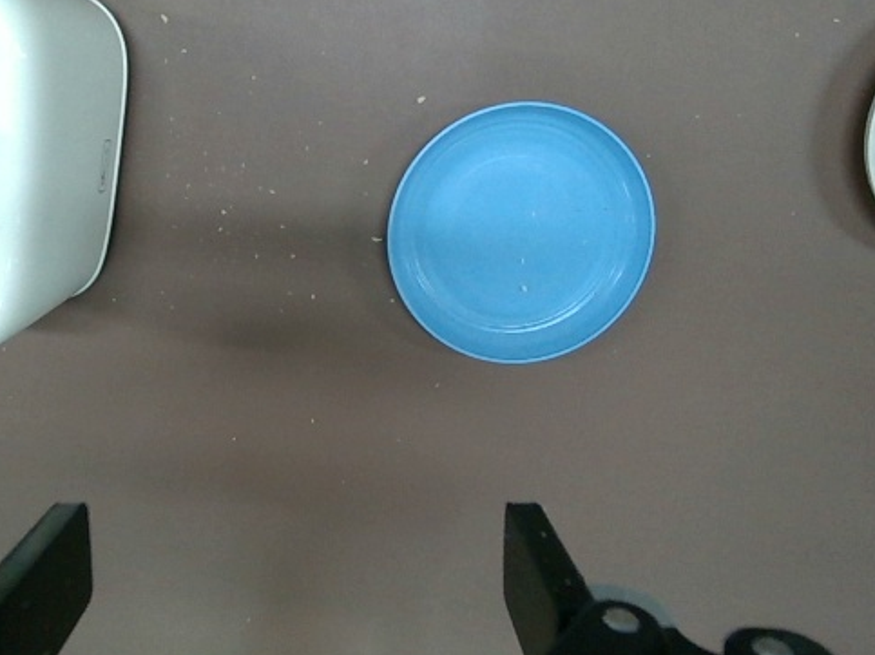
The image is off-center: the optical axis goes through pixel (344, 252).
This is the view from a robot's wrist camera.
Q: Give the position of the white toaster in the camera frame (x right, y down, z forward), in centimetres.
A: (-16.8, -8.1, 37.4)
